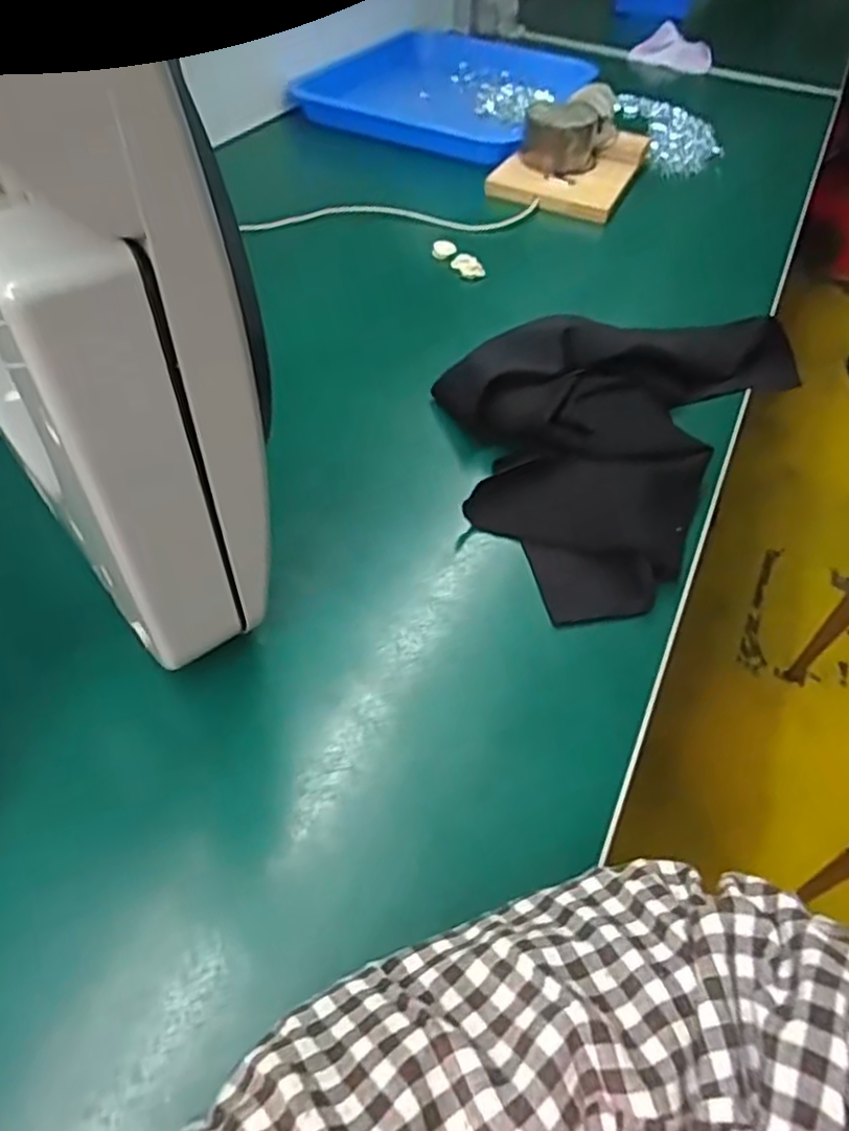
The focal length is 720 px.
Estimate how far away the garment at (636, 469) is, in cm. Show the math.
Endpoints: (432, 385), (798, 385)
Physical span ≈ 25.4 cm
Span in the image = 798 - 432 = 366 px
Distance from the camera = focal length * physical span / span in the image = 720 * 25.4 / 366 = 50.0 cm
